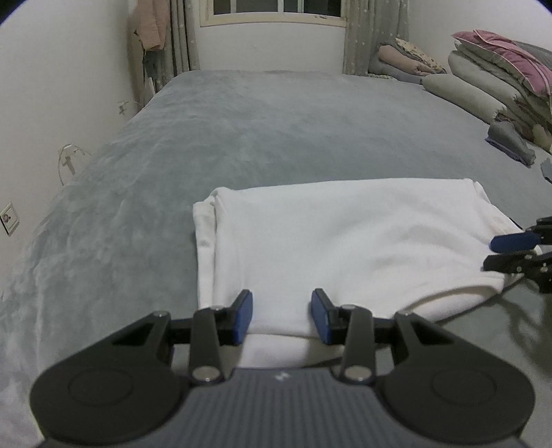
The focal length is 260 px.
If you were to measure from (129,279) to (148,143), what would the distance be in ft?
0.975

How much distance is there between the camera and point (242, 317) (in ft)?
0.372

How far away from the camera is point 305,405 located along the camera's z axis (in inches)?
1.91

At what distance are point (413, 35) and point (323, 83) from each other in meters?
2.097

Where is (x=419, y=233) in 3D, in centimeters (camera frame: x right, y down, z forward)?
(11.6, -0.3, 19.4)

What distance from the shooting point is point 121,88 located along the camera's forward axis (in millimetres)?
1481

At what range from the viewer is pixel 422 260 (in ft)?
0.580

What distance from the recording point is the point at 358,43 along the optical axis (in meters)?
1.828

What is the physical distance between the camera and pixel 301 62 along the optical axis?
2.036 meters

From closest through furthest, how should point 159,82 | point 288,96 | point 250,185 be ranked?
point 250,185 < point 288,96 < point 159,82

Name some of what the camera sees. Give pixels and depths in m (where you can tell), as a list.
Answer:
- white garment (345, 238): 0.190 m
- grey bedspread (242, 131): 0.410 m
- white wall (52, 103)

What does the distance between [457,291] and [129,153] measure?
17.83 inches

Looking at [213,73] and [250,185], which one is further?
[213,73]

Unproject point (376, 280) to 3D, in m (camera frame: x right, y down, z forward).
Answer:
(0.064, 0.029, 0.165)

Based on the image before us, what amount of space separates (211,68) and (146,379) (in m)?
2.513

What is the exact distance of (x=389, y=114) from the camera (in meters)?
0.581

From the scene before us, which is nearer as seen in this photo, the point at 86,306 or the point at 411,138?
the point at 86,306

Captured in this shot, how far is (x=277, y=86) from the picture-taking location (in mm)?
783
